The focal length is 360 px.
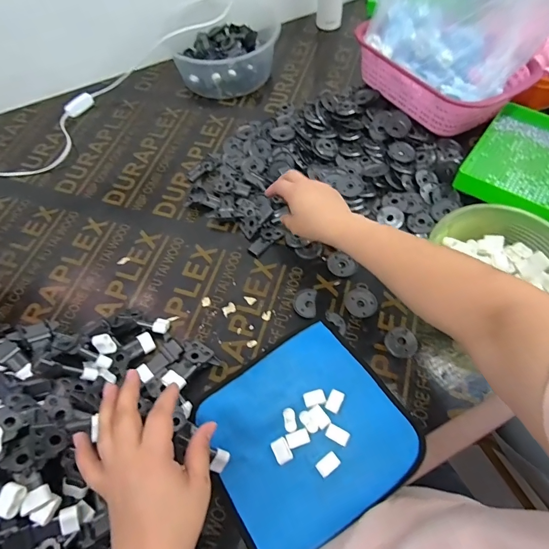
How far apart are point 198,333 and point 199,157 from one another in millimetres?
333

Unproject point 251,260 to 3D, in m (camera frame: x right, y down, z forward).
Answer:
(-0.035, -0.022, 0.552)

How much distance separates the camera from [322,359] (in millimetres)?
463

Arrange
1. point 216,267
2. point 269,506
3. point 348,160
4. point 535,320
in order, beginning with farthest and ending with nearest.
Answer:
point 348,160
point 216,267
point 269,506
point 535,320

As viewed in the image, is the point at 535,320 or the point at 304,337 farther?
the point at 304,337

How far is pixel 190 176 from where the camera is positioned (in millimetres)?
637

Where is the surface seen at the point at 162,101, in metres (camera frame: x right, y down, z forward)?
(-0.232, -0.358, 0.747)

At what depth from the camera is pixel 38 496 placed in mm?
334

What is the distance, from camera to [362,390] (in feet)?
1.448

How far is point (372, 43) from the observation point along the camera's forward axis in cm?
65.5

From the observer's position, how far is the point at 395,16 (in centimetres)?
66.1

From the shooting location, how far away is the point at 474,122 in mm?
616

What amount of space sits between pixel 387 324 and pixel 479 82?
0.437 metres

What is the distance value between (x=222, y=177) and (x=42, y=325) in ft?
1.137

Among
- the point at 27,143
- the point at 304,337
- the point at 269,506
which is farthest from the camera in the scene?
the point at 27,143

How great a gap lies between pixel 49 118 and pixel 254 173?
46.1cm

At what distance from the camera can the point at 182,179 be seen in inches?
25.13

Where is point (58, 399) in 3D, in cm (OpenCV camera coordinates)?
(-22.2, 12.8, 37.0)

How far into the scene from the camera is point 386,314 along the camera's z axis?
498 millimetres

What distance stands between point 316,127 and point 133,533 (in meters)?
0.629

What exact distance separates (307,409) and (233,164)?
1.380 ft

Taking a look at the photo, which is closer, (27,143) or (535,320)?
(535,320)
